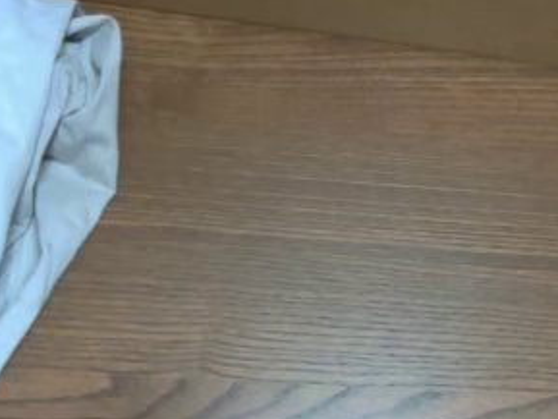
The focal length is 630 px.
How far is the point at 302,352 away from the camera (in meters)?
0.359

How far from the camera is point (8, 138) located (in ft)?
1.127

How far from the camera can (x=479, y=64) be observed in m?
0.470

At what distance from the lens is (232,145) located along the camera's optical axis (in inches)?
16.35

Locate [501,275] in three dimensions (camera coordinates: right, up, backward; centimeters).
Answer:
(14.4, -4.3, -39.5)

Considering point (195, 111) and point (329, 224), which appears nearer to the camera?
point (329, 224)

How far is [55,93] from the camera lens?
364 mm

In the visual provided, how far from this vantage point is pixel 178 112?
1.384 ft

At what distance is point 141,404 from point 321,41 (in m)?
0.278

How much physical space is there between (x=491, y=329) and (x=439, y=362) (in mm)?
42

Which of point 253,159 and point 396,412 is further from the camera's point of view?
point 253,159

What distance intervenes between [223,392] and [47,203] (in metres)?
0.146

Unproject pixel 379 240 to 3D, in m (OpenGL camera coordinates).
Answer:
(0.065, -0.020, -0.396)

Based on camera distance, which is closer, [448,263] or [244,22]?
[448,263]

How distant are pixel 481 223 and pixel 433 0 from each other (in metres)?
0.153

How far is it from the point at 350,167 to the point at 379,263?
2.76 inches

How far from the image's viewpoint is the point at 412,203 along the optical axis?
1.348 feet

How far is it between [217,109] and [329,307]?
0.153 metres

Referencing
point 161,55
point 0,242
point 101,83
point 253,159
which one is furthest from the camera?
point 161,55

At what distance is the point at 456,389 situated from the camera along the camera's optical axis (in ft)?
1.177

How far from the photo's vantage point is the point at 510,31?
0.447 metres

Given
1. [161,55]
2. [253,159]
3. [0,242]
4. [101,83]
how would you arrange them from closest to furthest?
[0,242] < [101,83] < [253,159] < [161,55]

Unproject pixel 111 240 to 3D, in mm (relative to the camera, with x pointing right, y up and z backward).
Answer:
(-97, -19, -378)
